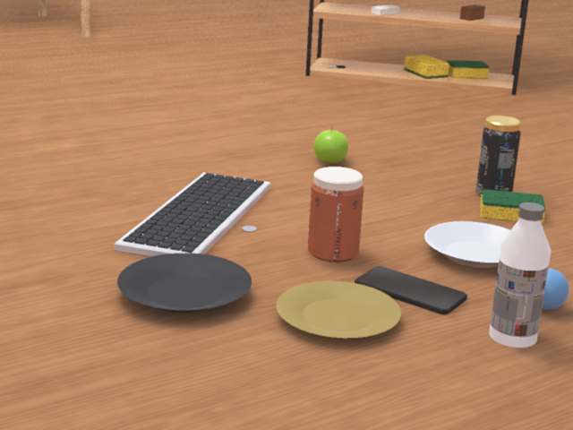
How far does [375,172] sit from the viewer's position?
1841 millimetres

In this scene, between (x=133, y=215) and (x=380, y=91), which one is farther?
(x=380, y=91)

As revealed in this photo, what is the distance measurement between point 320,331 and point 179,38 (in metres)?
1.94

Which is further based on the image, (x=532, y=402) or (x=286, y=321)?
(x=286, y=321)

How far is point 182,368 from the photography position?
1130 mm

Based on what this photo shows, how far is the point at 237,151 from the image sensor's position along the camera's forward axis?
1.92 m

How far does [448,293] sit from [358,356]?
219 mm

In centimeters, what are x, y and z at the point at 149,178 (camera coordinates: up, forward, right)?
(6.6, 174.9, -24.9)

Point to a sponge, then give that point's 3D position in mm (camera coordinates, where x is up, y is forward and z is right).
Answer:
[506,204], at (17, 1620, 371)

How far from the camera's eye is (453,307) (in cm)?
130.0

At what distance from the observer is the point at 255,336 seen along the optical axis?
121.2 centimetres

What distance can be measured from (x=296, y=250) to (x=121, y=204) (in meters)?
0.34

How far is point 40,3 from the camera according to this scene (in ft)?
10.52

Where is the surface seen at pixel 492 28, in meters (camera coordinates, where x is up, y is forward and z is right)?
(0.474, 2.434, 0.524)

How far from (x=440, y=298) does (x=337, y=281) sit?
14.5 cm

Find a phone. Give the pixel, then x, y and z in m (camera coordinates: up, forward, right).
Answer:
(413, 289), at (-0.105, 1.341, 0.177)

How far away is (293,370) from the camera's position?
113.8 cm

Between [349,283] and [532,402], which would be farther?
[349,283]

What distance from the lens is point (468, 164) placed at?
1914 mm
